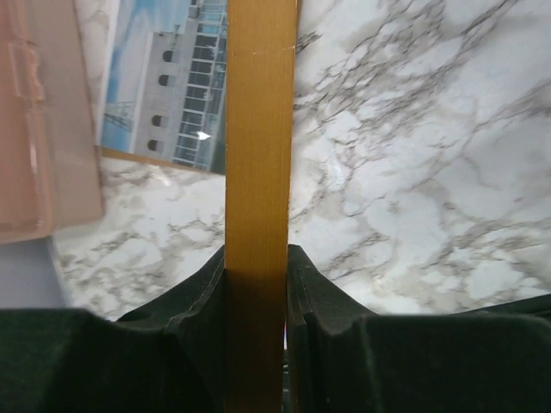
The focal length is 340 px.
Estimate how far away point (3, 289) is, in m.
0.553
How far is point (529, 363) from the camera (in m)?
0.031
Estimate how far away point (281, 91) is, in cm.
9.9
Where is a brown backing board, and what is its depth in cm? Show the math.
Position in the image: (263, 26)
Edge pixels: (227, 205), (288, 207)
Size in the image = √((288 − 227)² + (207 − 205)²) = 61 px
Actual size ≈ 1.9 cm
Distance from the camera = focal length × actual size / size in the image = 340 × 1.9 / 61 = 10.6 cm
